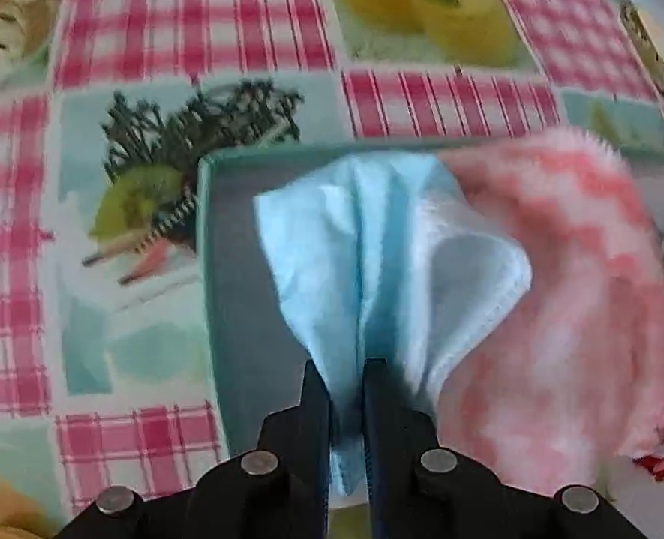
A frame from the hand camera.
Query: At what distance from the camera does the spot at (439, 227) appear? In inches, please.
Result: 4.2 in
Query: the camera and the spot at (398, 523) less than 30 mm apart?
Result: no
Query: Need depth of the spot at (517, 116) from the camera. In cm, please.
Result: 20.6 cm
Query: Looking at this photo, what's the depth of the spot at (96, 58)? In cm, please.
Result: 16.0 cm
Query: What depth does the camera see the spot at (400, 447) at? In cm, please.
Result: 8.4 cm
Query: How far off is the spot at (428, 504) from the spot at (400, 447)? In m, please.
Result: 0.015 m
